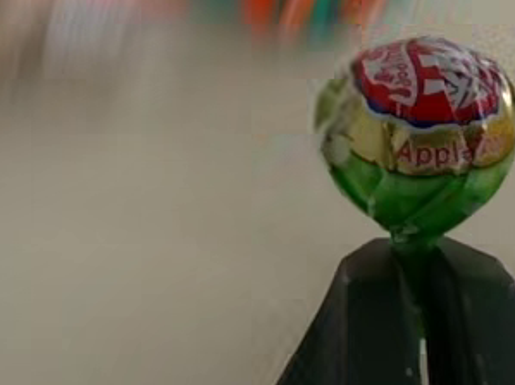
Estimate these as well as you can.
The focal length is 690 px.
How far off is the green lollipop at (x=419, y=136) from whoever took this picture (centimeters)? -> ~8.2 cm
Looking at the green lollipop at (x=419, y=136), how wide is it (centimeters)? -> ~2.7 cm
